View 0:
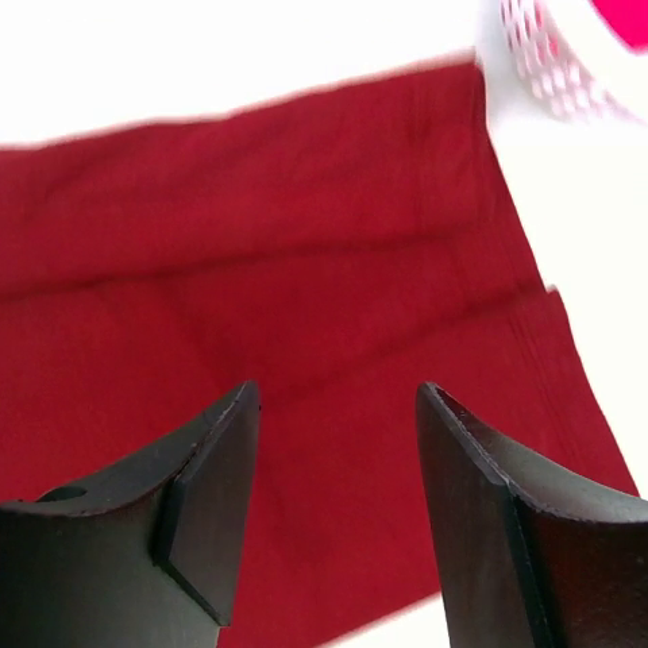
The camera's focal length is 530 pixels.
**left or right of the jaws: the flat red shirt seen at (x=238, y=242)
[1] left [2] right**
[1]

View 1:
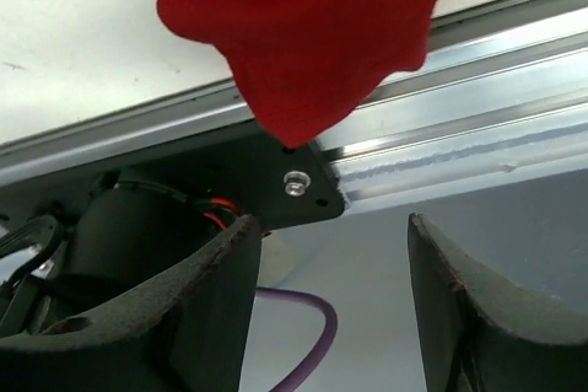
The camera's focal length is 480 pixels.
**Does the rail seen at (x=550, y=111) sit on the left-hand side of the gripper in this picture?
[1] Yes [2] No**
[2]

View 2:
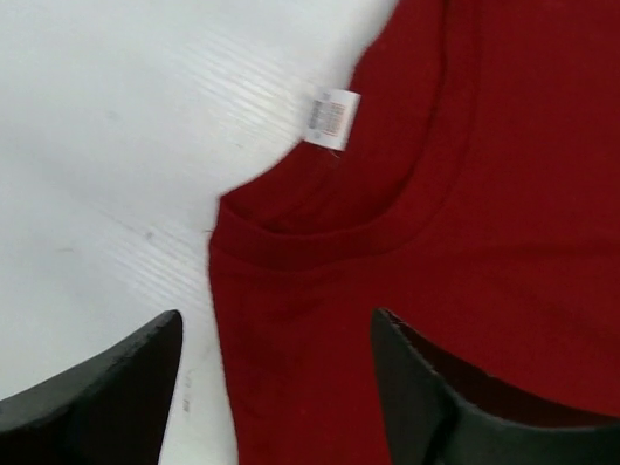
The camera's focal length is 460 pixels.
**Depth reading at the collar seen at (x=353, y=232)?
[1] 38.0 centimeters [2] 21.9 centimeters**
[2]

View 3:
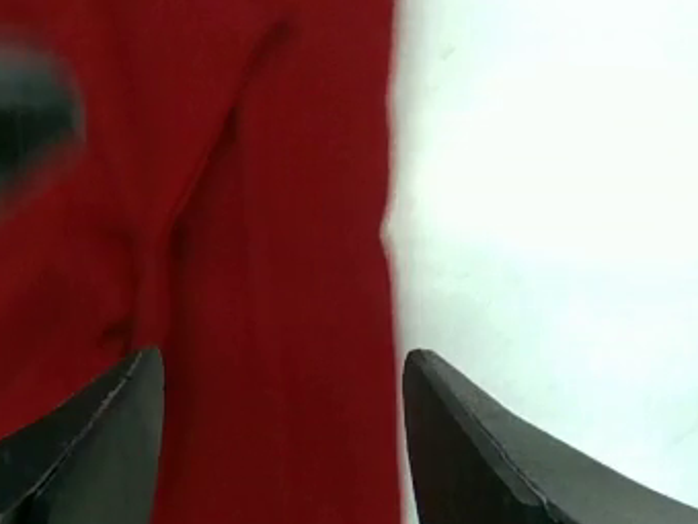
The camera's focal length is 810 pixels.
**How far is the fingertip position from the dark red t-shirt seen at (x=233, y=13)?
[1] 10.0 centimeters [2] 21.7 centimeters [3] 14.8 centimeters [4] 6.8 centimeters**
[2]

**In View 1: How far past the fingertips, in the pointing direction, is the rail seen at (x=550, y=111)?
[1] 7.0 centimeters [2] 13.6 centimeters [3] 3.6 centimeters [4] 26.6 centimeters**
[1]

